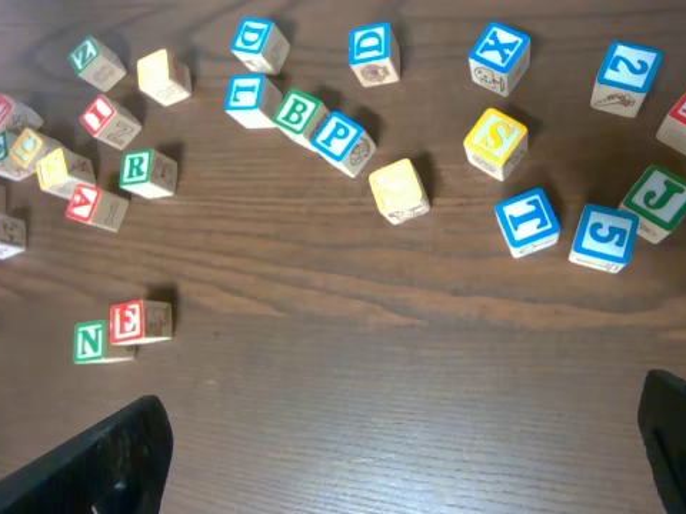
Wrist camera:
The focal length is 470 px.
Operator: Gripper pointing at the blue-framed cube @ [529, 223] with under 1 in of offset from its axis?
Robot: no
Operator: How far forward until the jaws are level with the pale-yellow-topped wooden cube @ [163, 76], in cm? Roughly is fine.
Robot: approximately 33 cm
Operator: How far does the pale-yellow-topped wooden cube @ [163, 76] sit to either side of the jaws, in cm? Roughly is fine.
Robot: 19 cm left
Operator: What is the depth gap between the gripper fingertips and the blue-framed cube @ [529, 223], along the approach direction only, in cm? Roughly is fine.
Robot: approximately 19 cm
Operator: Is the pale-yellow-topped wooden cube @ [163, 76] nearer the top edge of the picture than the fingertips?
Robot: yes
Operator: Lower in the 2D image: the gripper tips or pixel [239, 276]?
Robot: the gripper tips
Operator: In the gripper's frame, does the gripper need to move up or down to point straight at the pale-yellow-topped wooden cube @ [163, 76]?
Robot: up
